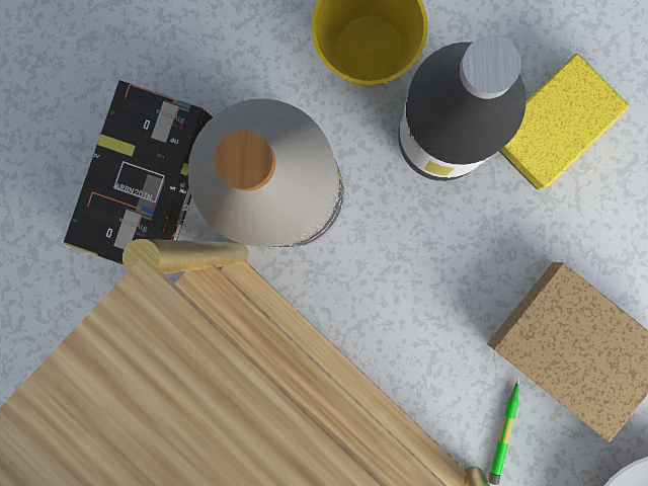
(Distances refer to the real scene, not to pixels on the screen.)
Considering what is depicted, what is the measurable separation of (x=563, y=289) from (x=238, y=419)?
1.201 ft

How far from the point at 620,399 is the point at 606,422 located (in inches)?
0.84

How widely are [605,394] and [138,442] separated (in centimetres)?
41.9

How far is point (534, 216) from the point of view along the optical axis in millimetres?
759

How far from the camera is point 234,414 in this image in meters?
0.44

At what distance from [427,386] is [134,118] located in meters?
0.33

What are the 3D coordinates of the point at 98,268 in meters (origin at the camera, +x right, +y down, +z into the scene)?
(-0.193, 0.022, 0.776)

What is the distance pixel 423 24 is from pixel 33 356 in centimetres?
42.9

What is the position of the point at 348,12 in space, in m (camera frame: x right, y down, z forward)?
(0.021, -0.191, 0.744)

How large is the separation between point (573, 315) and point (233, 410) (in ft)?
1.21

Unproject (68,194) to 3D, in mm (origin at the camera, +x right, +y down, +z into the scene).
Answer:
(-219, -41, 778)

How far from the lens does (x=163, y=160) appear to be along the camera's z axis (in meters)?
0.70

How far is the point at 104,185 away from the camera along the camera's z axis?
0.70 meters

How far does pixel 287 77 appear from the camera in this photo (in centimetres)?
76.9

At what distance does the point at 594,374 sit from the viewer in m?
0.71

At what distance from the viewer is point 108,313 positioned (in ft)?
1.45

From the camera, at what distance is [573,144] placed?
72.0 centimetres

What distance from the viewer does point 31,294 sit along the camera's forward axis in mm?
779
